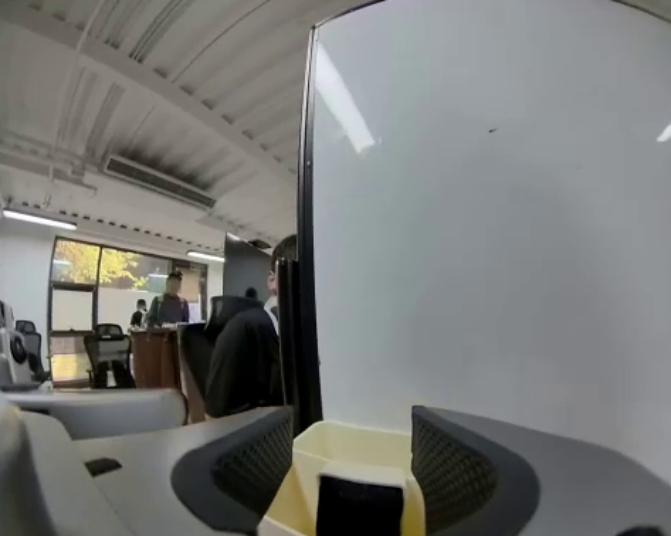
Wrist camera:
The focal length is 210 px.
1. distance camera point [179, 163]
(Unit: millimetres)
Roughly 2094 millimetres.
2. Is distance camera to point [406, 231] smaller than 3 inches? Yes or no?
No.
